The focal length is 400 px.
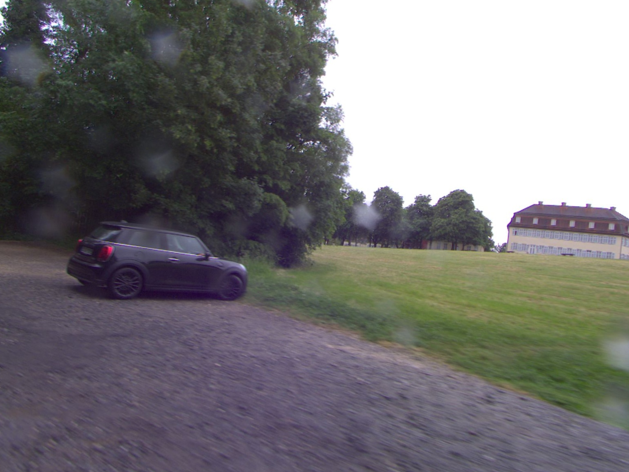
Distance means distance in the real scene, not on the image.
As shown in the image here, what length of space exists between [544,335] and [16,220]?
20.7 meters

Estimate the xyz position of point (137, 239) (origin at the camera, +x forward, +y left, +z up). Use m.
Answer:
(9.11, 3.94, -0.08)

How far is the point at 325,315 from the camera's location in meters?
8.56

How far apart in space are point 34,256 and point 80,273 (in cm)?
687

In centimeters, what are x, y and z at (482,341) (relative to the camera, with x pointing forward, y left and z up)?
(756, -323, -194)

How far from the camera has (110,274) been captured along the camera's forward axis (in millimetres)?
7494

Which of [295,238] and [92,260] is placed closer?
[92,260]

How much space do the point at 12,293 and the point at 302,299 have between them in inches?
221

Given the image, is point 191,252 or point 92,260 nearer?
point 92,260

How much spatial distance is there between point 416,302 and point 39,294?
8.92m

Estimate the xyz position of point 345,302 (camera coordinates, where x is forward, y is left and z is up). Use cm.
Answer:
(986, -76, -156)

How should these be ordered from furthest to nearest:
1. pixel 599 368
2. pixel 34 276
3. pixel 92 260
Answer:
1. pixel 34 276
2. pixel 92 260
3. pixel 599 368

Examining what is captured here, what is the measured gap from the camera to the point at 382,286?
14.7m

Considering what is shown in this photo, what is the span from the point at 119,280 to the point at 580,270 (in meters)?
32.4

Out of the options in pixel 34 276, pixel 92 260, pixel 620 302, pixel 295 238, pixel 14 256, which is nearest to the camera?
pixel 92 260

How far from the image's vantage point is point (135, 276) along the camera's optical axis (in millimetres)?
8019

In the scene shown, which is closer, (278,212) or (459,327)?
(459,327)

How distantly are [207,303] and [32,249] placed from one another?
30.7ft

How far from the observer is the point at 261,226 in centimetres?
2080

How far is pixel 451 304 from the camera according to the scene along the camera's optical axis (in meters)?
11.9

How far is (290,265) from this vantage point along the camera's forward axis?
66.9 feet

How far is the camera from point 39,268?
35.2ft

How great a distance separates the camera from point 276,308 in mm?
9204
